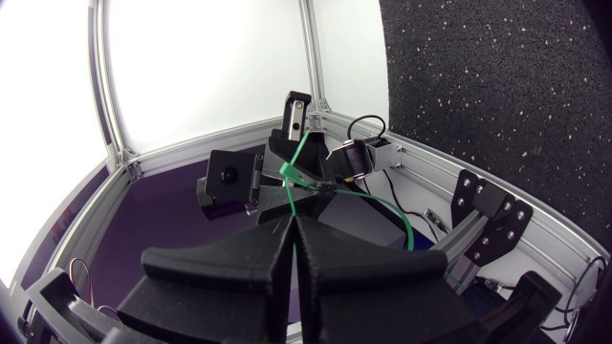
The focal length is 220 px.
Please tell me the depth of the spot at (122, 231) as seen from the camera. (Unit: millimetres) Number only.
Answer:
1785
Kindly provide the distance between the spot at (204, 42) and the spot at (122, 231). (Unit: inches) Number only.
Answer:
93
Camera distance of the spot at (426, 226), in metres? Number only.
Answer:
0.44
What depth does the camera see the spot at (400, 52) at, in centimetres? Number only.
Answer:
37
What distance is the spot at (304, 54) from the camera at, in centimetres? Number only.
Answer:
74
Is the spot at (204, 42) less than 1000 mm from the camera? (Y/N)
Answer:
Y
